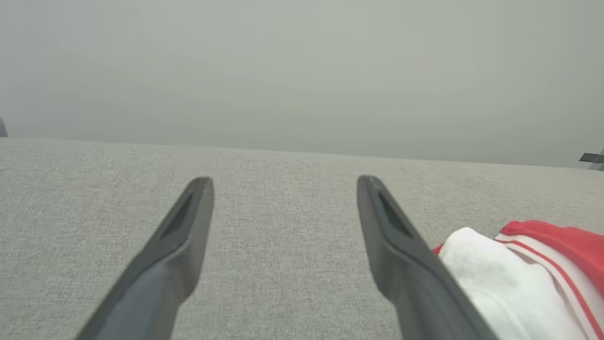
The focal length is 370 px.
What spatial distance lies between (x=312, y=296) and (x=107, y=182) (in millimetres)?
210

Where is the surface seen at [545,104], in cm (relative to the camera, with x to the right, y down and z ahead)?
(44.1, -11.9, 69.3)

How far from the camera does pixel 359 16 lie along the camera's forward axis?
556mm

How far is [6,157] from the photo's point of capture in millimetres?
328

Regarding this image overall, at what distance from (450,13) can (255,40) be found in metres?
0.300

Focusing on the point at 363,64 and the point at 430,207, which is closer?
the point at 430,207

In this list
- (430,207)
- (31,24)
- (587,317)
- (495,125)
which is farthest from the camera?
(495,125)

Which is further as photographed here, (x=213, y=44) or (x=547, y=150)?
(x=547, y=150)

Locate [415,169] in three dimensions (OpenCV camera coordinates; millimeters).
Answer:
(138, -1, 462)

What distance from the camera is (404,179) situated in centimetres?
42.9

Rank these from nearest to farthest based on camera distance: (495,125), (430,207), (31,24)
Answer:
(430,207)
(31,24)
(495,125)

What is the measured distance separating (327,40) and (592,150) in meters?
0.606

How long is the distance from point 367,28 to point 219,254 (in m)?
0.437

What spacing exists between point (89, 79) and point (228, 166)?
0.353 meters

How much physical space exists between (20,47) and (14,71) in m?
0.045

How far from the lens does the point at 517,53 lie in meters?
0.622

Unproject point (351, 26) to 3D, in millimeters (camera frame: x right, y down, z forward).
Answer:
(75, -219, 563)

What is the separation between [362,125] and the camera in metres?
0.674

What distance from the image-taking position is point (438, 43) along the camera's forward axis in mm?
595

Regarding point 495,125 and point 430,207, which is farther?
point 495,125

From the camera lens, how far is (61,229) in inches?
10.37

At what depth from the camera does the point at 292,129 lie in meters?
0.661

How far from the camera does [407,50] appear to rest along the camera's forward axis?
59.7 cm
